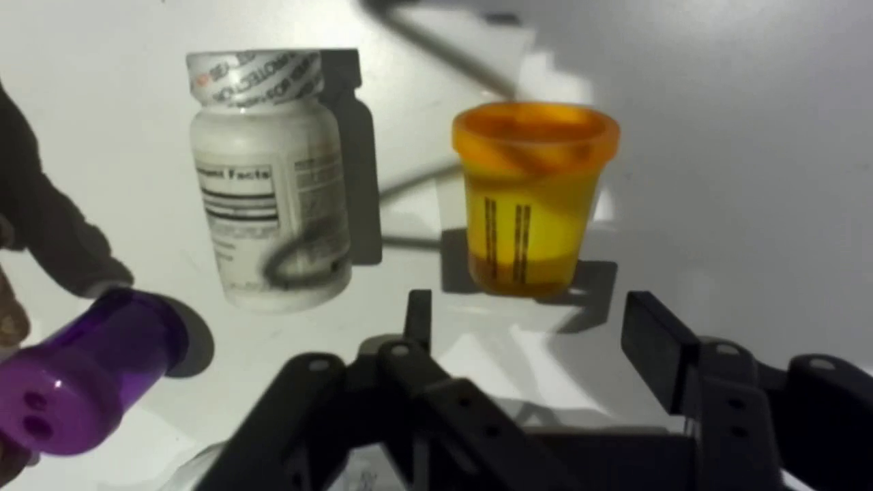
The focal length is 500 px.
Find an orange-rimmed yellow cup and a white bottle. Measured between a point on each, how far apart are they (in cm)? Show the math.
Orange-rimmed yellow cup: at (532, 211), depth ~ 14.5 cm
White bottle: at (273, 205), depth ~ 14.9 cm
Difference in the image plane ~ 7.7 cm
Depth difference = 14.9 - 14.5 = 0.4 cm
Distance = sqrt(difference in the image plane**2 + depth difference**2) = sqrt(7.7**2 + 0.4**2) = 7.7 cm
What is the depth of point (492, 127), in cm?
16.1
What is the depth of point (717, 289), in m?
0.198
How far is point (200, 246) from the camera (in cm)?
21.3
